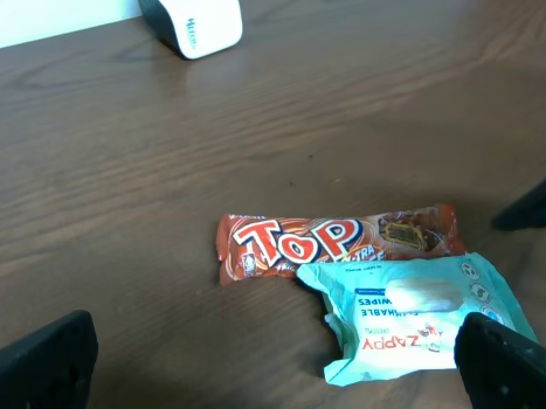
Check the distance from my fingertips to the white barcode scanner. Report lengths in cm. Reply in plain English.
Measured at the fingertips, my distance to the white barcode scanner is 40.2 cm.
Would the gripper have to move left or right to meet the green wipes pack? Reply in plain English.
From the hand's current position, the green wipes pack is to the right.
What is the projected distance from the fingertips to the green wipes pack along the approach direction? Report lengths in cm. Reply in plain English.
The gripper's remaining advance to be level with the green wipes pack is 9.2 cm.
